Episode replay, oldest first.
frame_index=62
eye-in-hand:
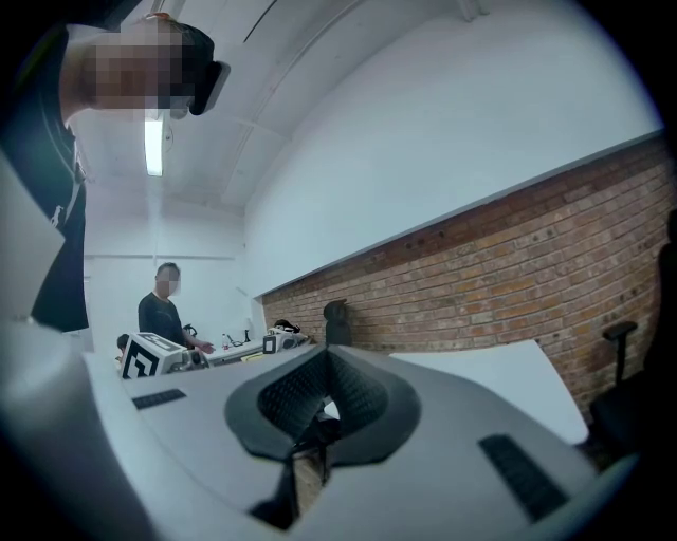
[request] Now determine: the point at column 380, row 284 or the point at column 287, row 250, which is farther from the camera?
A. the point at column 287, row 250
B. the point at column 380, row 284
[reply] A
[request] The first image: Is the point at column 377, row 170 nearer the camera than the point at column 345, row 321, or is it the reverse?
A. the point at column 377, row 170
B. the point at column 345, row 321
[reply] A
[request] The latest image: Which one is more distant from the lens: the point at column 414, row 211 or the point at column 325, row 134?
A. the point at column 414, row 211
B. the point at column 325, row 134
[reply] B
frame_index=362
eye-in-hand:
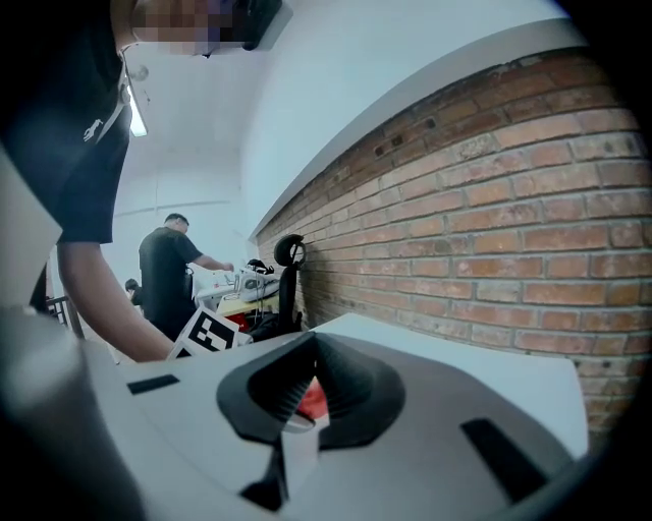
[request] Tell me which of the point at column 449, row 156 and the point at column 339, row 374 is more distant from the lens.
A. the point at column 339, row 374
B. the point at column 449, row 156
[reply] B
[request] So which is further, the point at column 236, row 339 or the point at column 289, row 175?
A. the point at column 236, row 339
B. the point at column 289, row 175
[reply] B
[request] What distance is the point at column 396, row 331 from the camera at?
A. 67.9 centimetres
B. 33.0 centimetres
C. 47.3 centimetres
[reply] C
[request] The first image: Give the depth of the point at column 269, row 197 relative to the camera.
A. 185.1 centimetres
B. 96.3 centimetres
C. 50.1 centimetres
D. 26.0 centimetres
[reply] A
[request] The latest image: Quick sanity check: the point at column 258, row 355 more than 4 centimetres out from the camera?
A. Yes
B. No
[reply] A
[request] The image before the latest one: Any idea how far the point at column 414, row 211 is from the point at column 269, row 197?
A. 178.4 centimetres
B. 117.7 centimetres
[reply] A
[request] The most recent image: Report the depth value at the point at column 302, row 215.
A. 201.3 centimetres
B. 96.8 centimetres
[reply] B
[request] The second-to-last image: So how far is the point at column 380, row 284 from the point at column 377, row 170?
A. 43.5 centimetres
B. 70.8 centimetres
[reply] B
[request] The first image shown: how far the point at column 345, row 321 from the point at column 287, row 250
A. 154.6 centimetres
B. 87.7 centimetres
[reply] B
